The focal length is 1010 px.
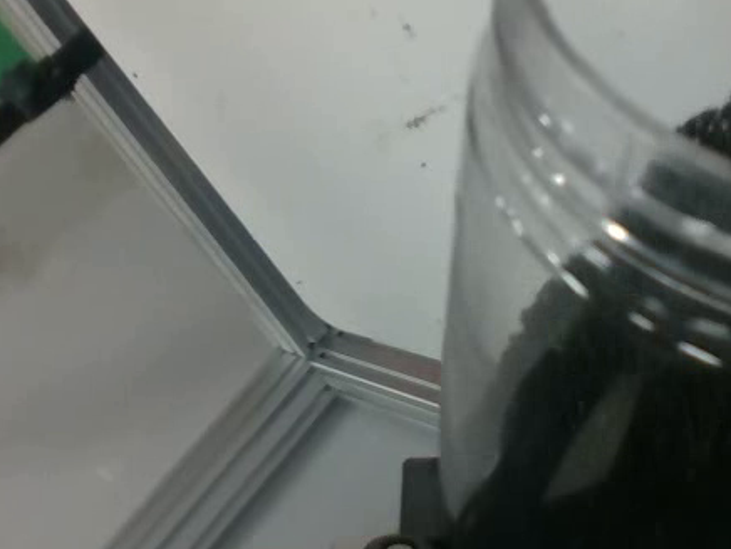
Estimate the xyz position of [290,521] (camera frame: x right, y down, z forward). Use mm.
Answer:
(-74, 243, 995)

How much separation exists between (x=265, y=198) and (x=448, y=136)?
9.48 inches

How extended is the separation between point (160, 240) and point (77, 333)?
8.23 inches

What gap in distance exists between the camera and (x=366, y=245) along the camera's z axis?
0.655m

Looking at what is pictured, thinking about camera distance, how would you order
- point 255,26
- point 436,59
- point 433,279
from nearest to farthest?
1. point 436,59
2. point 255,26
3. point 433,279

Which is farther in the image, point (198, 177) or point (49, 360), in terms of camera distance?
point (49, 360)

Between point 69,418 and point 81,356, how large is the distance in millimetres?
132

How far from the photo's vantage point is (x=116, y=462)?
1272mm

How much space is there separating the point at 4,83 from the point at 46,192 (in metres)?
1.324

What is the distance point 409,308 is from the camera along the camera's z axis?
68.6 cm

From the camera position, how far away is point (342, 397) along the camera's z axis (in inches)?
43.29

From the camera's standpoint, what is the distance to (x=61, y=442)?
1.355 meters

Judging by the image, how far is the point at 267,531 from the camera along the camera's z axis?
3.280 ft

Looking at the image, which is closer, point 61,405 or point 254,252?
point 254,252

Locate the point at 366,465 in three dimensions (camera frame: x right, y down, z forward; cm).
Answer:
(0.1, 19.1, 100.1)

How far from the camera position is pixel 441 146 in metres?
0.504

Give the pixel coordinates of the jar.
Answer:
[683, 339]

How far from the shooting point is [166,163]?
37.65 inches
